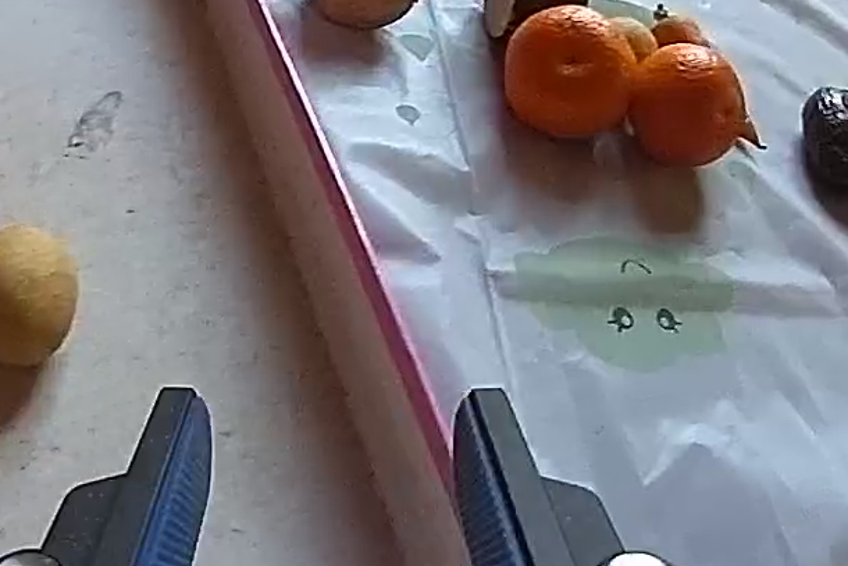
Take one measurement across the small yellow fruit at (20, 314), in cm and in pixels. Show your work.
Physical size ≈ 3.0 cm
Edges: (20, 224), (20, 369)
Size in pixels = 369 − 224 = 145 px
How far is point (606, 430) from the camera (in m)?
0.20
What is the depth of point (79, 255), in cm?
19.5
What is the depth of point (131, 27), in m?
0.25
